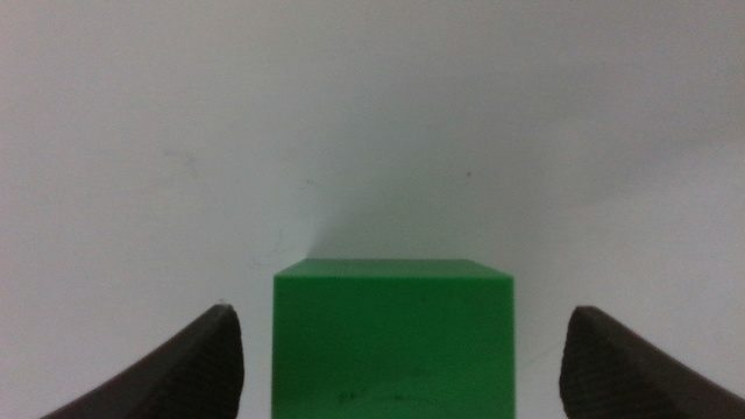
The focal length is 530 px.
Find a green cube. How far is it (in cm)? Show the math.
Location: (394, 327)
Edges: (274, 339), (512, 339)
Apparent size = 512 − 274 = 238 px
Physical size ≈ 5.6 cm
Depth = focal length × physical size / apparent size = 530 × 5.6 / 238 = 12.5 cm
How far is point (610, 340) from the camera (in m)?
0.099
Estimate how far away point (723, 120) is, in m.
0.163
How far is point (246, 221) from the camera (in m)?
0.157
